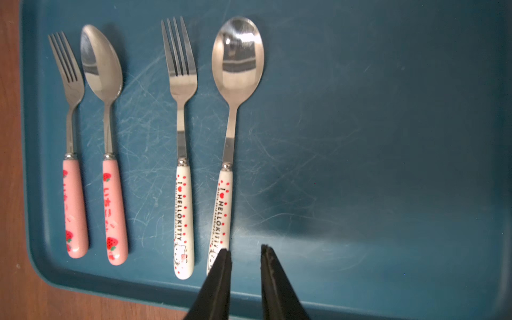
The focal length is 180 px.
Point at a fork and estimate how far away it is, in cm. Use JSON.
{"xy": [77, 239], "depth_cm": 15.9}
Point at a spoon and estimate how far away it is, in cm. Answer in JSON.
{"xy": [100, 61], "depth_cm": 14.6}
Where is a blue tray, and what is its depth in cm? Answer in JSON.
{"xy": [372, 175], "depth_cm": 12.5}
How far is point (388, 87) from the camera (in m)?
0.12
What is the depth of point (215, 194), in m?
0.14
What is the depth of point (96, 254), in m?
0.17
